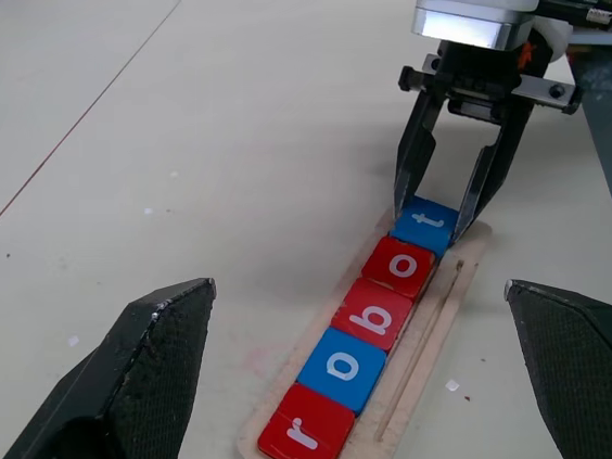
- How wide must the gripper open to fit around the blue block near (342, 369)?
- ~0.03 m
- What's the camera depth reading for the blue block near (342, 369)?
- ~0.18 m
